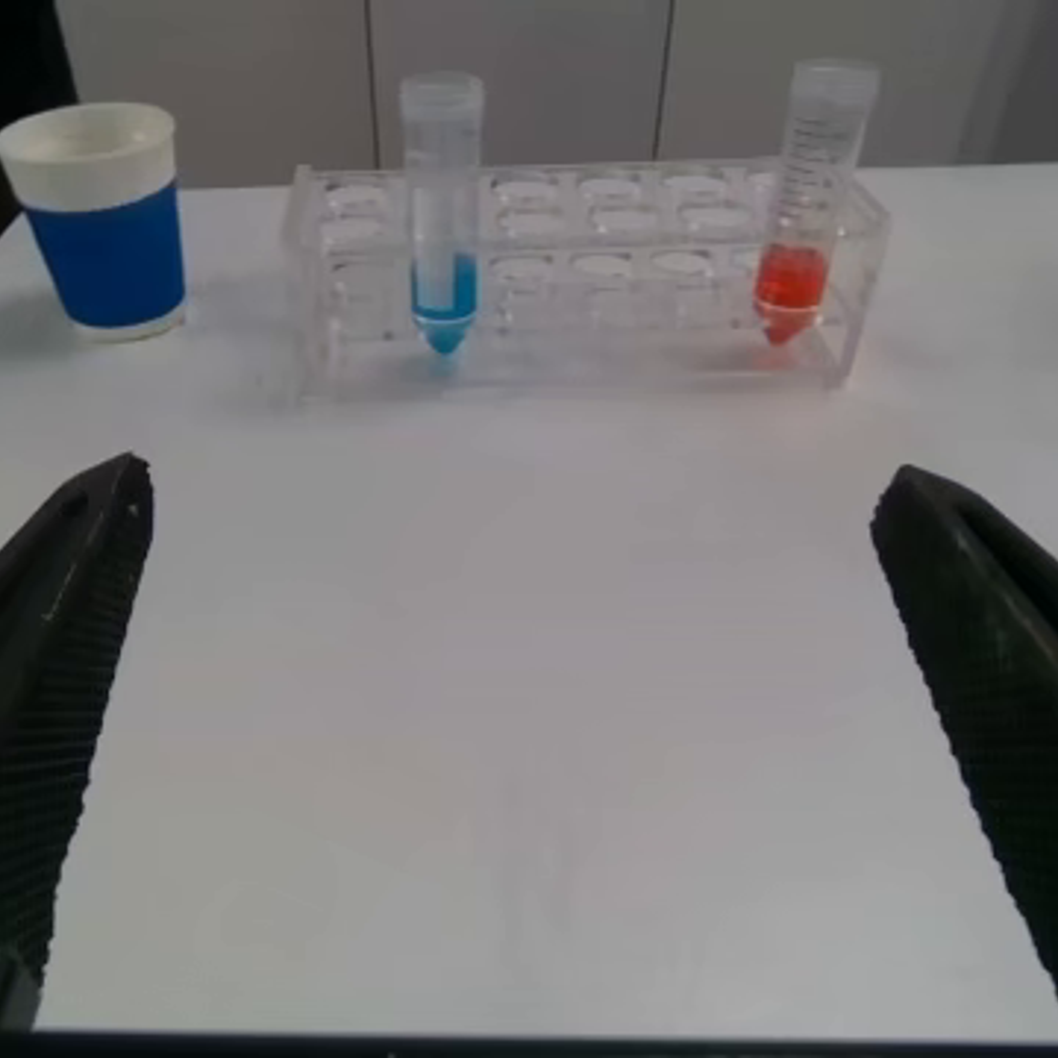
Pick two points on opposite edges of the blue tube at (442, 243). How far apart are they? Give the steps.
Physical size: about 10.8 cm
Edges: (442, 74), (442, 354)
Apparent size = 354 - 74 = 280 px
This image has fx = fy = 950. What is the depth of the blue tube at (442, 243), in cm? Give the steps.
Distance from the camera = focal length * physical size / apparent size = 950 * 10.8 / 280 = 36.6 cm
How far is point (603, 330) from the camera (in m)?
0.408
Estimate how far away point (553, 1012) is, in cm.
21.8
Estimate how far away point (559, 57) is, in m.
1.282
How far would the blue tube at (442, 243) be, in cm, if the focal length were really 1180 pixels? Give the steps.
Distance from the camera = focal length * physical size / apparent size = 1180 * 10.8 / 280 = 45.5 cm
